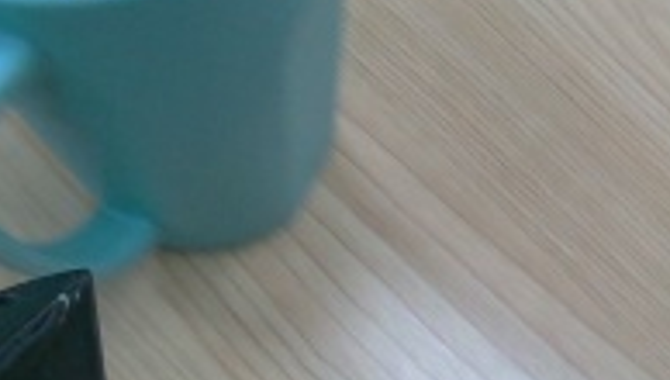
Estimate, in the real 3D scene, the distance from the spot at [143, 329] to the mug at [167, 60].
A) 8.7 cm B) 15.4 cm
A) 8.7 cm

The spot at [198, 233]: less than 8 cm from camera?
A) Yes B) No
B) No

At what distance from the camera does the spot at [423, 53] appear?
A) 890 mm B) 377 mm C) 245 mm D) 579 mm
C) 245 mm

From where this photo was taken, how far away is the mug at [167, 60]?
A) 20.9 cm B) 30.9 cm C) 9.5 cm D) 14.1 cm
D) 14.1 cm

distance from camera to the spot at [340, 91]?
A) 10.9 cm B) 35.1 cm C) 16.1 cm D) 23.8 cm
D) 23.8 cm

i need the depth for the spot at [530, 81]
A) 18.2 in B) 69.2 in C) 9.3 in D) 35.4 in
C) 9.3 in

